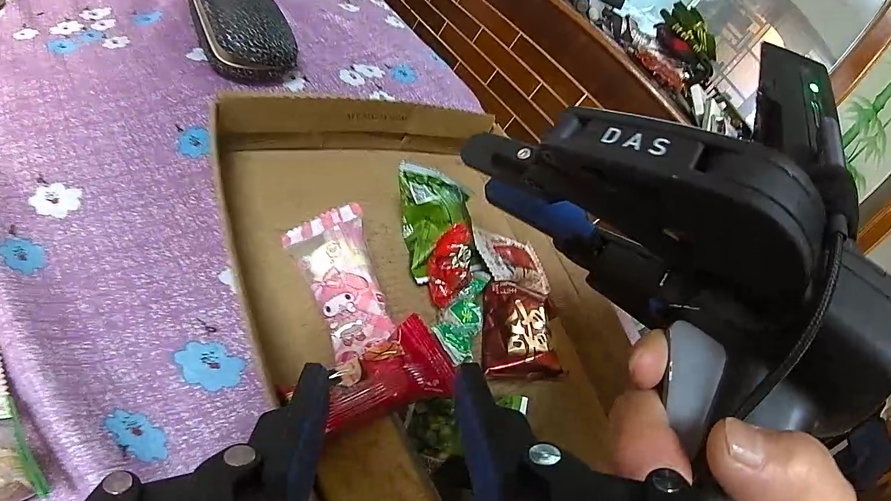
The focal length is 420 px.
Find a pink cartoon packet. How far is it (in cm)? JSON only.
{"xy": [328, 247], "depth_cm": 18.7}
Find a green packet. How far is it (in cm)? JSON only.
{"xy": [431, 202], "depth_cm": 21.8}
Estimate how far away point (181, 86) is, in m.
0.224
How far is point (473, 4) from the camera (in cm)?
84.5
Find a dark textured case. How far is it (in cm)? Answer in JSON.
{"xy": [245, 35], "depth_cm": 23.3}
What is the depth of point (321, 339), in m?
0.185
